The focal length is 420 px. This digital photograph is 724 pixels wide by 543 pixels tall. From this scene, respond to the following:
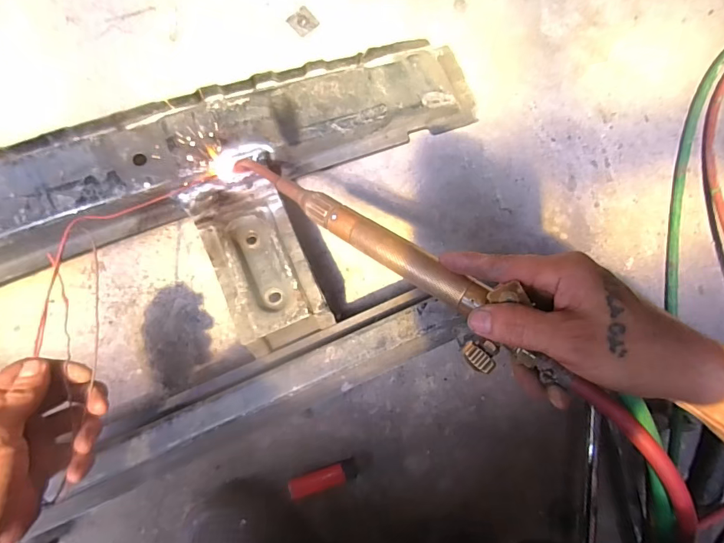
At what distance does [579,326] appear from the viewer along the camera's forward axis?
0.734ft

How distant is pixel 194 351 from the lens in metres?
0.519

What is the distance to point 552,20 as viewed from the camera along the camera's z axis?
22.80 inches

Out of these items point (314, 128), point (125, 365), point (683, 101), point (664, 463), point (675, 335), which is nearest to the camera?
point (675, 335)

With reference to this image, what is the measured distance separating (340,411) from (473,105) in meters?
0.437

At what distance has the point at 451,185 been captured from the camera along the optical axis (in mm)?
553

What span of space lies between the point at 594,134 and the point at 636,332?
0.461m

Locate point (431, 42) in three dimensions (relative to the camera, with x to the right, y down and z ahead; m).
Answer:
(0.098, -0.317, 0.572)

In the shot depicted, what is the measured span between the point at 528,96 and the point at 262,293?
0.451m

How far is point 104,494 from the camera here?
422mm

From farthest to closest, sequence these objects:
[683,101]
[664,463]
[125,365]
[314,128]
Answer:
[683,101] > [125,365] > [314,128] > [664,463]

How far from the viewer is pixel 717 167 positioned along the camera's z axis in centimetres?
55.9

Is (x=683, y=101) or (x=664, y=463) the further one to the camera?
(x=683, y=101)

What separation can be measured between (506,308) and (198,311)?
0.400 metres

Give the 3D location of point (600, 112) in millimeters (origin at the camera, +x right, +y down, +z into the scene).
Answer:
(342, -227, 574)

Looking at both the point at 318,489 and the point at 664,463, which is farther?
the point at 318,489

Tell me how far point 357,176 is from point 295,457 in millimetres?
360

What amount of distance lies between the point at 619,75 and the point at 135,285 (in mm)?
715

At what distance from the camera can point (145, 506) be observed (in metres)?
0.498

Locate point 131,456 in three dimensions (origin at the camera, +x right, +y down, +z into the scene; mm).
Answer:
(-220, 177, 415)

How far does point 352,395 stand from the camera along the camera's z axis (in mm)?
518

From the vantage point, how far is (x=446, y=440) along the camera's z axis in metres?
0.524

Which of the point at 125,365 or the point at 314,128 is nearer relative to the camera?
the point at 314,128
